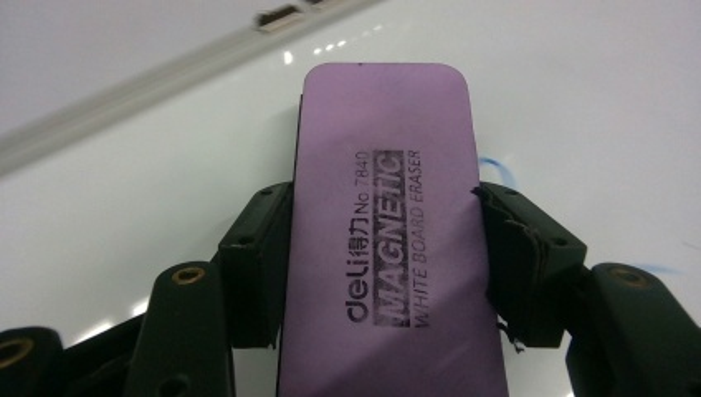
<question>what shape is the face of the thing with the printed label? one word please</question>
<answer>rectangular</answer>
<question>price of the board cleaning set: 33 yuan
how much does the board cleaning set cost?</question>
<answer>it costs 33 yuan.</answer>
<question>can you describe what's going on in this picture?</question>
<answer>a black gripper is holding a purple deli magnetic whiteboard eraser between its two fingers. behind it is a shiny white surface with a few faint blue marks, and a pale rail runs across the upper left.</answer>
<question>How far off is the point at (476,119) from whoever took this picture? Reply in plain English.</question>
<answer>Judging by eye, the point at (476,119) is 5.4in from the camera.</answer>
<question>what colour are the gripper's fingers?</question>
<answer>black</answer>
